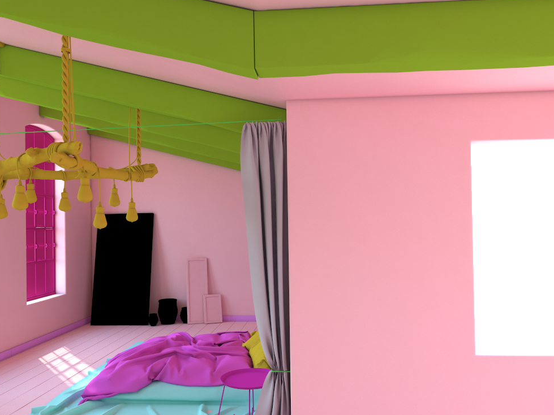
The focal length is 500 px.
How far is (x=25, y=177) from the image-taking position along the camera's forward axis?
4.50 metres

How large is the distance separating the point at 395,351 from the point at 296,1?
2.73 metres

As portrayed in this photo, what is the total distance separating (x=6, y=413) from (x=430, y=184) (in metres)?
4.88

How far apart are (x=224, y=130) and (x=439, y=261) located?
349 cm

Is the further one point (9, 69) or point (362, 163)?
point (9, 69)

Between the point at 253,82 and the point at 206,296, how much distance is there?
22.6 feet

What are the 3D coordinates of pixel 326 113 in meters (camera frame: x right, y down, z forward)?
(0.39, -0.74, 3.96)

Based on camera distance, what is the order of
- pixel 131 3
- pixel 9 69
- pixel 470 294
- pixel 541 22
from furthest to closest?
1. pixel 9 69
2. pixel 470 294
3. pixel 131 3
4. pixel 541 22

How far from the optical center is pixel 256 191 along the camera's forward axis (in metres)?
4.05

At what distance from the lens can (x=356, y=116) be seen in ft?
12.9

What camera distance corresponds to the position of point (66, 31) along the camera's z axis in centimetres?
245

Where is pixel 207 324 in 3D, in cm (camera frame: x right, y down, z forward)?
(-135, 228, 978)

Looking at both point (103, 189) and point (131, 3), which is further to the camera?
point (103, 189)

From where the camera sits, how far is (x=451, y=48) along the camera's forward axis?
7.28 ft

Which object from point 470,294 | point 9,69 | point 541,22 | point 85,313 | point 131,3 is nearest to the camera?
point 541,22

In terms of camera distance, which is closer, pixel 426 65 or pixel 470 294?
pixel 426 65

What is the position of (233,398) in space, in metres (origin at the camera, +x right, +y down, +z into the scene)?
(-0.46, 2.06, 5.38)

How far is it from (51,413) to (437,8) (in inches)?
207

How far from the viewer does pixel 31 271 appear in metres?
8.59

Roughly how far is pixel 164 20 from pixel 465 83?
2225mm

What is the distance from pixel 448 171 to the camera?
3.85 m

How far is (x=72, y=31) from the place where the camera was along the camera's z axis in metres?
2.43

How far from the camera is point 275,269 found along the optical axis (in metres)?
4.16
